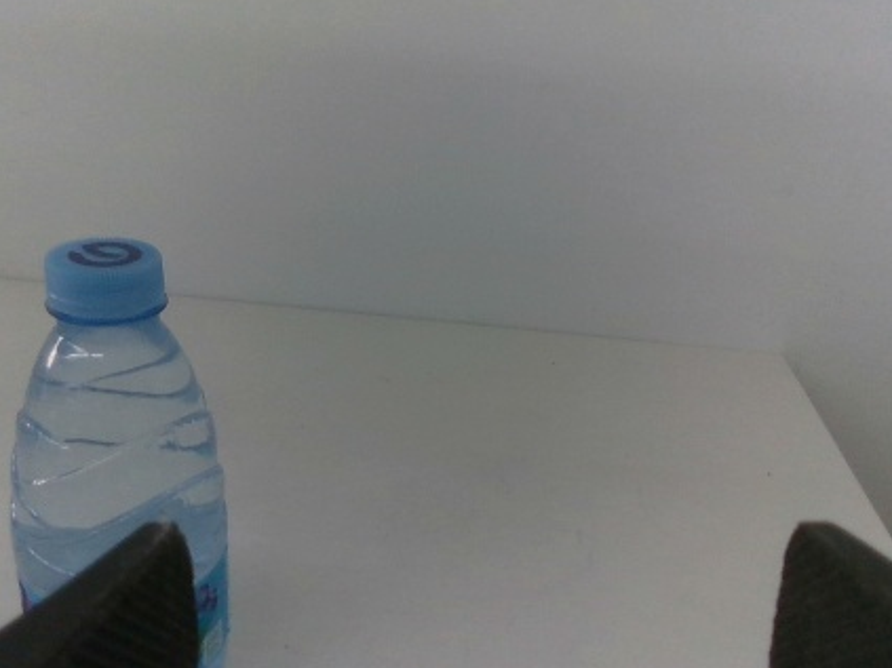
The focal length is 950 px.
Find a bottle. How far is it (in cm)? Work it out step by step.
Position in the image: (114, 468)
Edge pixels: (13, 476), (222, 476)
Apparent size = 222 - 13 = 209 px
Physical size ≈ 6.2 cm
Depth = focal length * physical size / apparent size = 950 * 6.2 / 209 = 28.2 cm
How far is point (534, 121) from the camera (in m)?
0.60
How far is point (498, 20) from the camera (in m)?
0.57
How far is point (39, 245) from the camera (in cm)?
65.8
